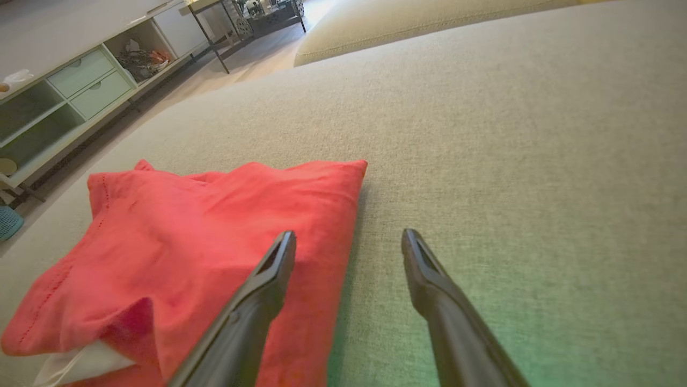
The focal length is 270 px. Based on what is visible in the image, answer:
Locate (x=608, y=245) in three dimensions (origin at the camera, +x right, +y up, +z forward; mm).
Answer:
(116, -23, 112)

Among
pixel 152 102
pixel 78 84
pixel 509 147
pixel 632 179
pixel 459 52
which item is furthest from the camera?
pixel 152 102

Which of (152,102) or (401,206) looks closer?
(401,206)

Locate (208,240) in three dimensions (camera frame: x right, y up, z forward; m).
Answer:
(-0.061, -0.022, 0.122)

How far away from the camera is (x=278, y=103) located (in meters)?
0.314

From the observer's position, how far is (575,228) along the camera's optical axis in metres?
0.121

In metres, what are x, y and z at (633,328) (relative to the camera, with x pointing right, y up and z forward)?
(0.109, -0.051, 0.094)

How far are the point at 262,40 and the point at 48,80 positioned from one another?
5.060 ft

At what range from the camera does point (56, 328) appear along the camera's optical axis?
0.419 feet

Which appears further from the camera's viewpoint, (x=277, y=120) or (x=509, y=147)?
(x=277, y=120)

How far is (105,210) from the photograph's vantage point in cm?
18.9

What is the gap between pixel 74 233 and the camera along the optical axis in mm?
270

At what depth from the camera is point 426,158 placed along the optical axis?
0.578ft

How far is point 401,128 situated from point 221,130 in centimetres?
21.7

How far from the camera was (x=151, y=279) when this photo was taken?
11.9cm

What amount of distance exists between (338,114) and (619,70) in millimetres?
212

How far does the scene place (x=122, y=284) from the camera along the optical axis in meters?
0.127

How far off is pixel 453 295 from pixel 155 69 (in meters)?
2.768

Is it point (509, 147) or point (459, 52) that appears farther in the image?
point (459, 52)

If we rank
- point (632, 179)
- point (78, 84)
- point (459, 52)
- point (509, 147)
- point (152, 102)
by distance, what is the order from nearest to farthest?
point (632, 179) → point (509, 147) → point (459, 52) → point (78, 84) → point (152, 102)

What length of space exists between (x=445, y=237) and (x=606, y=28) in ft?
0.852

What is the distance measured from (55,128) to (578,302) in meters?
2.578

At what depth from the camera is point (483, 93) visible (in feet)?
0.667
